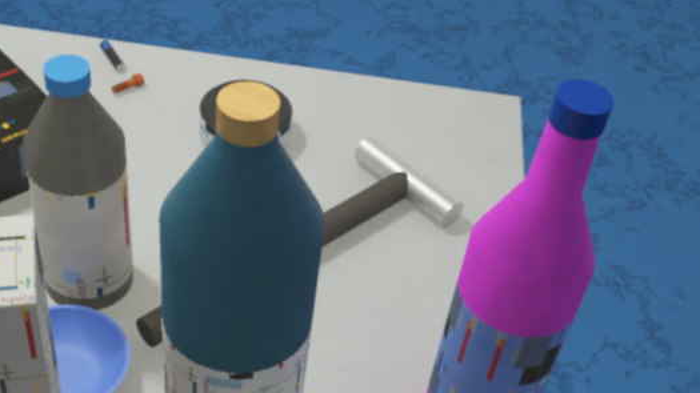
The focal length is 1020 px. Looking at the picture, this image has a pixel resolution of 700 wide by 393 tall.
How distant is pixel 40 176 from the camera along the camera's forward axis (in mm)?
688

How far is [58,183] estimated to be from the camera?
2.251 feet

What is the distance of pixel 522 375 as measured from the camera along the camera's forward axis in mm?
635

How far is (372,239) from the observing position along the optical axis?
2.852ft

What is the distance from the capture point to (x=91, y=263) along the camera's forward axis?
29.20 inches

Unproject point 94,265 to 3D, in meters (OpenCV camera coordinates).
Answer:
(-0.189, 0.051, 0.744)

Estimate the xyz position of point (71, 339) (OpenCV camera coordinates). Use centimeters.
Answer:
(-20.7, 10.6, 74.6)

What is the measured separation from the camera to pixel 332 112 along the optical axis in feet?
3.25

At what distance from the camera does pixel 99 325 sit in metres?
0.74

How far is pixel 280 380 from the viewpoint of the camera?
0.58 metres

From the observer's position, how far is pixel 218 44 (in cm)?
238.0

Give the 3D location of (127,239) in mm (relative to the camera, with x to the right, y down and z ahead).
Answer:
(-168, 32, 761)
